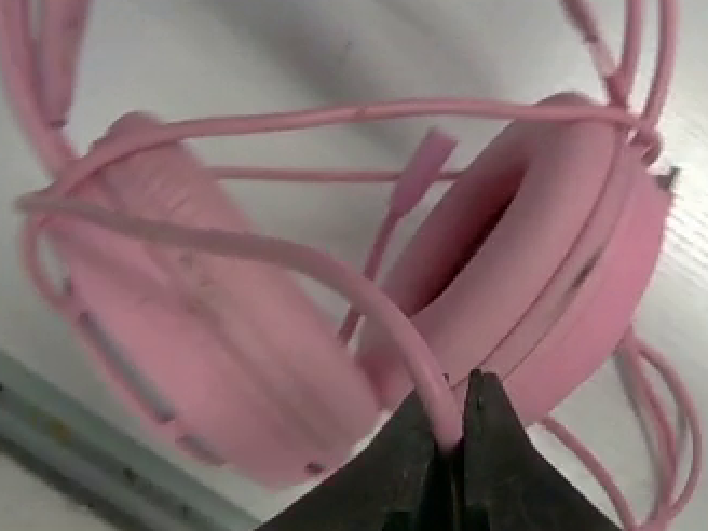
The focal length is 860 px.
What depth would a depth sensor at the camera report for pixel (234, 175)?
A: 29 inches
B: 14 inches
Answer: B: 14 inches
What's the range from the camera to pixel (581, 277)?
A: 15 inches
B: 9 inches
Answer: B: 9 inches
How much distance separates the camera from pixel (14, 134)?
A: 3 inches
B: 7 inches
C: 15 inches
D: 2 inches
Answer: C: 15 inches
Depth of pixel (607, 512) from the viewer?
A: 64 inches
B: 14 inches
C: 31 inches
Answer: B: 14 inches
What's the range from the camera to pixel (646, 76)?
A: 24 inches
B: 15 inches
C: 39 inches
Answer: B: 15 inches
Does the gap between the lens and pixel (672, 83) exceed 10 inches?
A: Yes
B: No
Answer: A: Yes
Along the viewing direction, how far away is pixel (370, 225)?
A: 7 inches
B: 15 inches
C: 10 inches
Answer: B: 15 inches
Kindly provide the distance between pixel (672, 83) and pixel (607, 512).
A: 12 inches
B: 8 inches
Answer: B: 8 inches
